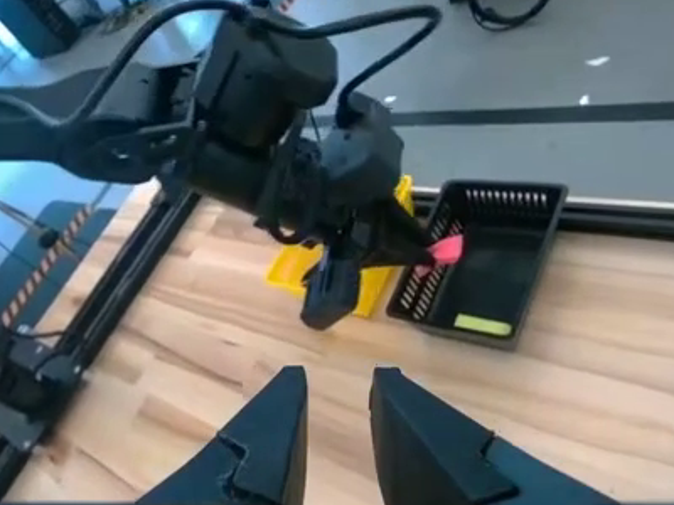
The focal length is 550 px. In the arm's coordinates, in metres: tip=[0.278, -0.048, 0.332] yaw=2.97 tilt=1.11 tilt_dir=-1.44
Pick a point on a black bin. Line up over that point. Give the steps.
Black bin: at (467, 302)
Where the gripper would land: below the picture
Error right in the picture ≈ -0.026 m
Error up in the picture ≈ 0.255 m
Picture right, in the arm's axes = (cos(yaw), sin(yaw)) = (cos(2.97), sin(2.97)) = (-0.985, 0.171)
Picture up, in the arm's axes = (-sin(yaw), cos(yaw)) = (-0.171, -0.985)
Move = error right · picture right + error up · picture up = -0.026 · (-0.985, 0.171) + 0.255 · (-0.171, -0.985) = (-0.018, -0.256) m
New position = tip + move = (0.278, -0.048) + (-0.018, -0.256) = (0.260, -0.304) m
Length of the move = √((-0.018)² + (-0.256)²) = 0.257 m
Lined up before moving (within 0.02 m)? 0.257 ≥ 0.02, so no
